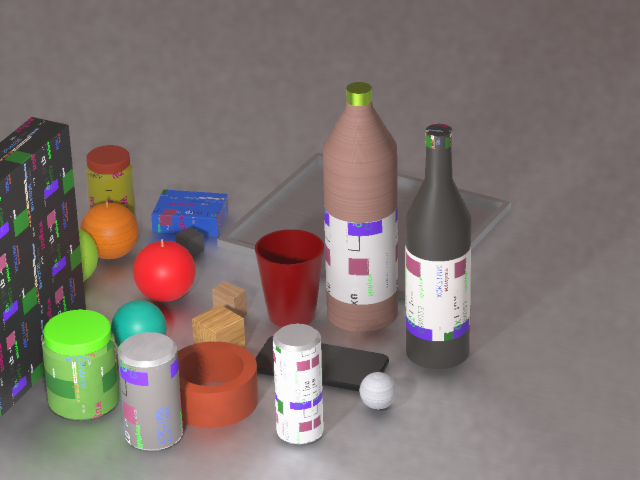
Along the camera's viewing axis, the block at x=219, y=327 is 8.4 feet out.
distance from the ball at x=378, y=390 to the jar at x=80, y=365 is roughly 1.1 feet
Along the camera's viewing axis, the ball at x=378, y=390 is 8.1 feet out.
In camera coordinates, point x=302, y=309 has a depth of 8.6 feet.
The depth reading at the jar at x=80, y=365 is 8.0 feet.
